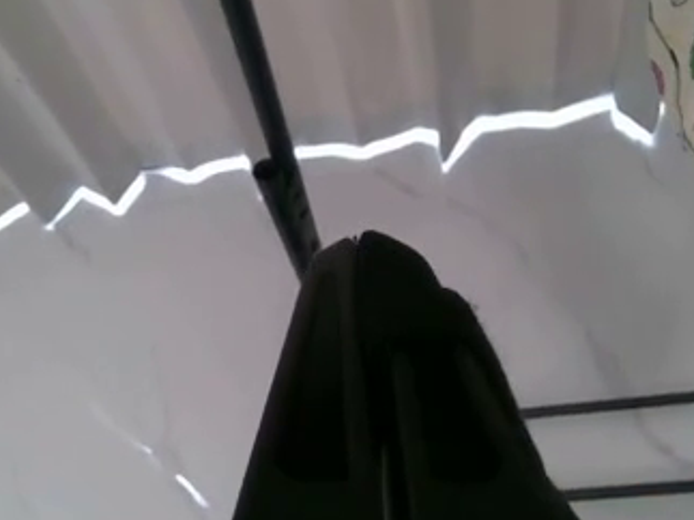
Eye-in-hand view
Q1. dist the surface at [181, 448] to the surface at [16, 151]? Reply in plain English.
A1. Straight-line distance, the surface at [181, 448] to the surface at [16, 151]: 72 centimeters.

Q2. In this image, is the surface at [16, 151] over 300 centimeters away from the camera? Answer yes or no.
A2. no

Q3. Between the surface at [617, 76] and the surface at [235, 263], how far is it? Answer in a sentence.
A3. The surface at [235, 263] and the surface at [617, 76] sit about 85 centimeters from each other.

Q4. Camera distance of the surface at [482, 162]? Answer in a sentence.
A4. The surface at [482, 162] has a depth from the camera of 146 centimeters.

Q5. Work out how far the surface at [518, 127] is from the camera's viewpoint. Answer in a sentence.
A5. The picture puts the surface at [518, 127] at a depth of 149 centimeters.

